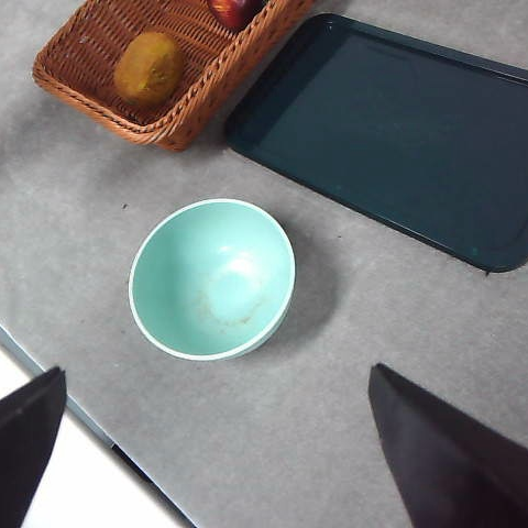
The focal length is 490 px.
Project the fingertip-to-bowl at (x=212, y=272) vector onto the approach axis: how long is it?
approx. 10.5 inches

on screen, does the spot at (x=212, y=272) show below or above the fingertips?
above

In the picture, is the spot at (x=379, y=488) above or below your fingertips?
below

